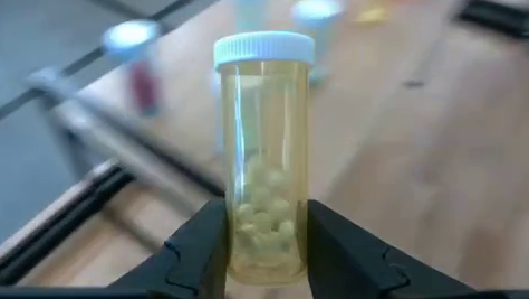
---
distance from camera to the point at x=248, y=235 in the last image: 9 centimeters
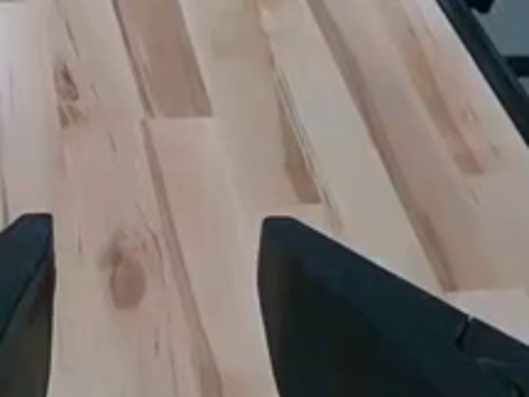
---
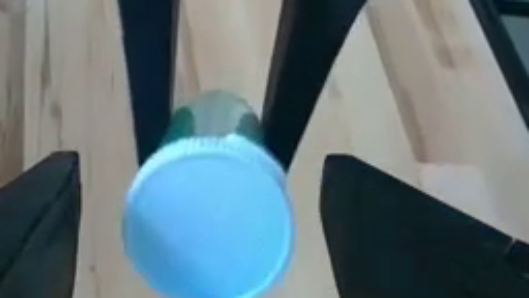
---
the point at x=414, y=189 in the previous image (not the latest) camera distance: 46 centimeters
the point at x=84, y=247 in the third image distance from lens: 30 centimeters
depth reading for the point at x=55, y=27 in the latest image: 34 centimeters
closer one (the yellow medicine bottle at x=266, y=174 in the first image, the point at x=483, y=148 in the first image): the yellow medicine bottle at x=266, y=174 in the first image
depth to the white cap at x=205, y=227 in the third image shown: 11 centimeters
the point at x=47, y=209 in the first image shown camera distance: 34 centimeters
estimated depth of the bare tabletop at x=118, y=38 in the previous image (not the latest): 47 centimeters
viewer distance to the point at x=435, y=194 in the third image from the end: 41 centimeters
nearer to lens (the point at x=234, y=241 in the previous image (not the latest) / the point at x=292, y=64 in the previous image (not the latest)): the point at x=234, y=241 in the previous image (not the latest)
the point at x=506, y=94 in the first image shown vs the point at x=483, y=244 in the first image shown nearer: the point at x=483, y=244 in the first image shown
